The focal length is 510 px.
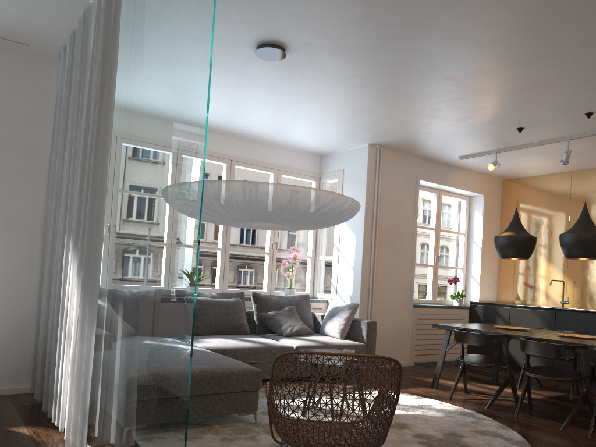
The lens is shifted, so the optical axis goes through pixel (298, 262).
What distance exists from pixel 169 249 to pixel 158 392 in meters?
0.62

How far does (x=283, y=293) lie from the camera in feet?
22.3

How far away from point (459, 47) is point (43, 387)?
389 centimetres

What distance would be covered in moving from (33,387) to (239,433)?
180 centimetres

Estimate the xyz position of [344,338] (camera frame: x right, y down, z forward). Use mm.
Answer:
(536, 873, 5892)

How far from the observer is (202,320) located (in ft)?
17.0

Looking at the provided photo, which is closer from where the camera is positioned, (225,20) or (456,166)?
(225,20)

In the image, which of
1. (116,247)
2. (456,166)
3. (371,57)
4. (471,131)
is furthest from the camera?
(456,166)

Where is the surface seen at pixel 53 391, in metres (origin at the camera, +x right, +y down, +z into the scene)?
(-1.62, 0.86, 3.41)

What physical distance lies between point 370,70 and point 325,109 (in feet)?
3.54

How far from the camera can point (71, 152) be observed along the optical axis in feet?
11.5

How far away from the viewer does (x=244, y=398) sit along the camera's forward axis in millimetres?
3616

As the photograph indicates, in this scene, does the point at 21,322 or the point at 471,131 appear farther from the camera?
the point at 471,131

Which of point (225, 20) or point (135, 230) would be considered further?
point (225, 20)

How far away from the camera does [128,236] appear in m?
2.70

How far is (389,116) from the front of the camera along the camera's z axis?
17.4ft

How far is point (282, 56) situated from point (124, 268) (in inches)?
85.1

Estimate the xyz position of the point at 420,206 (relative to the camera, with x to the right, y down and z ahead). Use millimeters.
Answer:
(12320, -5619, 51758)

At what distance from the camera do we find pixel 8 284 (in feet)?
13.5

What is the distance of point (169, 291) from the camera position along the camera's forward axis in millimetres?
2184

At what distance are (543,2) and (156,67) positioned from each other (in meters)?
2.29

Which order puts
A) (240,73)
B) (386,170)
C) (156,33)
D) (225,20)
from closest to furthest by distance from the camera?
(156,33), (225,20), (240,73), (386,170)

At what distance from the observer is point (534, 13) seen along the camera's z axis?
10.4 ft
